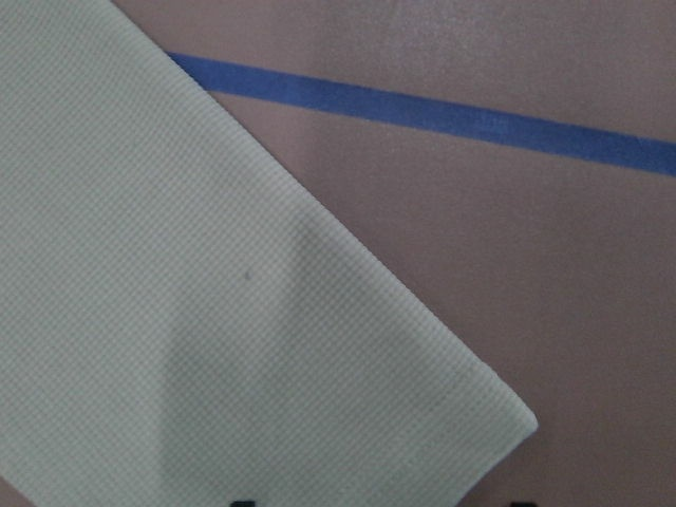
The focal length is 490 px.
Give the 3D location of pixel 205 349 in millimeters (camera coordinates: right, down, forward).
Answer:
(-42, 30, 152)

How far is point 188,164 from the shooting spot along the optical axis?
0.510 feet

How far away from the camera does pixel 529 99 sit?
5.94 inches

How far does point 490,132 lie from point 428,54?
0.103ft

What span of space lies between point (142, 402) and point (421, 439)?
3.43 inches

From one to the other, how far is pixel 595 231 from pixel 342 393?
0.299 ft

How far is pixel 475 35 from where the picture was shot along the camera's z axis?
15.3 centimetres

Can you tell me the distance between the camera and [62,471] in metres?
0.152

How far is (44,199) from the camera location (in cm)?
15.7

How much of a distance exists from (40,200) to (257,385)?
0.092m

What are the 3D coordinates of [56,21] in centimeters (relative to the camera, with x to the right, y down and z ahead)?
(-9.3, -7.6, 15.9)

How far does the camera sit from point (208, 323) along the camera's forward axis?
0.152 meters

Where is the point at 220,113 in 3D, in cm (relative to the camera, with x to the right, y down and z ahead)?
(-3.8, -4.4, 15.5)

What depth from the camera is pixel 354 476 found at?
14.8cm

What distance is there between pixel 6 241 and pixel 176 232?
0.184ft

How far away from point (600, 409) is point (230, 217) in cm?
12.7

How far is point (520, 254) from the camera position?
0.489 ft

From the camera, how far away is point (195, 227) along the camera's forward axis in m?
0.154
